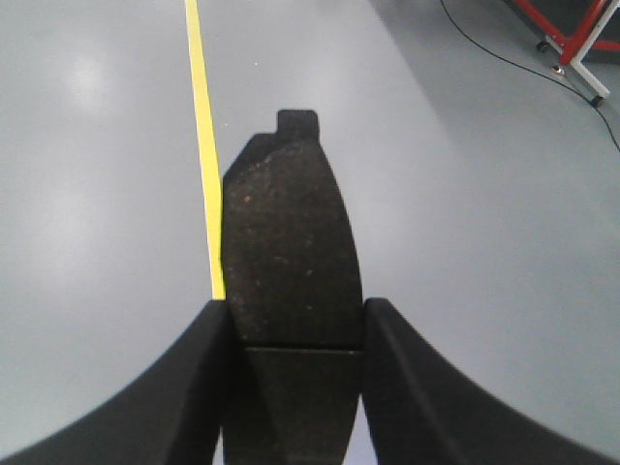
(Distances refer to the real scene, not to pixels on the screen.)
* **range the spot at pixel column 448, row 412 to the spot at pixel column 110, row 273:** 1.27 m.
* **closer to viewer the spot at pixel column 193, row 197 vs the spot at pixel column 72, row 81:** The spot at pixel column 193, row 197.
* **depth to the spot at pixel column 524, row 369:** 1.28 m.
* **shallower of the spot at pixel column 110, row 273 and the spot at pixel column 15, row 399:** The spot at pixel column 15, row 399.
